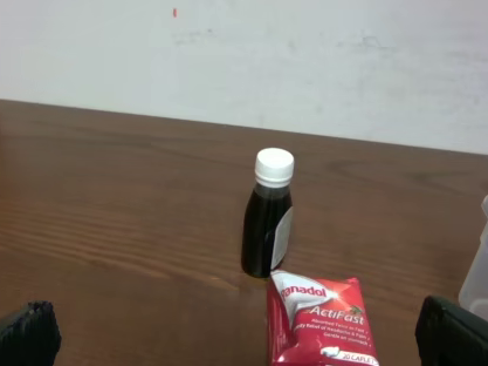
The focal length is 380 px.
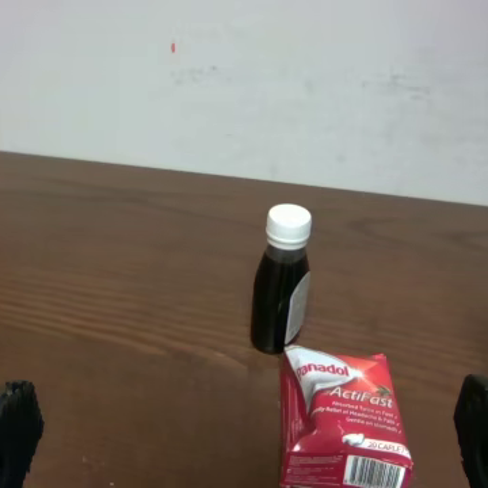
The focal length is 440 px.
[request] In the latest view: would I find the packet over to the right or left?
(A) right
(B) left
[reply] A
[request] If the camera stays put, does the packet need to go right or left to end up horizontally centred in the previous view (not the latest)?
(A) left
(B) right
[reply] A
